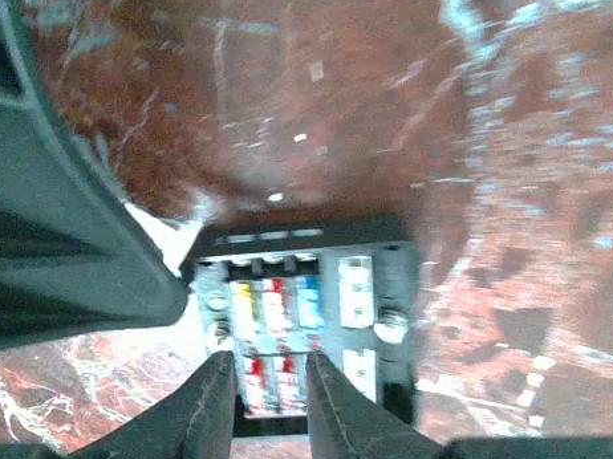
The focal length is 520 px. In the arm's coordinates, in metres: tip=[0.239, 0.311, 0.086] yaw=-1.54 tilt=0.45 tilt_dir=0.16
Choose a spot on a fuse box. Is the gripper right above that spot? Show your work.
Fuse box: pixel (287, 292)
Going straight down, the gripper lands at: (267, 291)
Gap right in the picture ≈ 0.008 m
Gap up in the picture ≈ 0.000 m
Picture right, in the arm's axes = (cos(yaw), sin(yaw)) = (cos(-1.54), sin(-1.54)) = (0.031, -1.000)
Picture up, in the arm's axes = (-sin(yaw), cos(yaw)) = (1.000, 0.031)
Move = gap right × picture right + gap up × picture up = 0.008 × (0.031, -1.000) + 0.000 × (1.000, 0.031) = (0.000, -0.008) m
New position = tip + move = (0.239, 0.311) + (0.000, -0.008) = (0.239, 0.303) m
Distance to move = √(0.000² + (-0.008)²) = 0.008 m
Lined up (within 0.02 m)? 0.008 < 0.02, so yes
